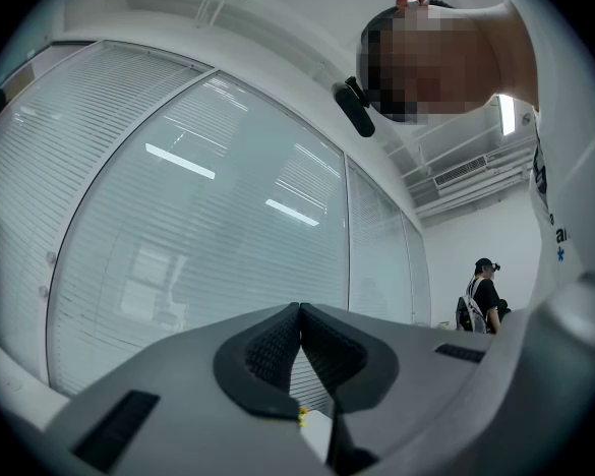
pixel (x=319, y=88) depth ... 1.23 metres
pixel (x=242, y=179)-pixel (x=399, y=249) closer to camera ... pixel (x=242, y=179)
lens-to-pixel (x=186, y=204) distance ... 0.39 metres
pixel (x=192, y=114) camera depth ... 0.43 metres
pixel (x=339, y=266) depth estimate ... 0.71 metres
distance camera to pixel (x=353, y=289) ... 0.72 metres
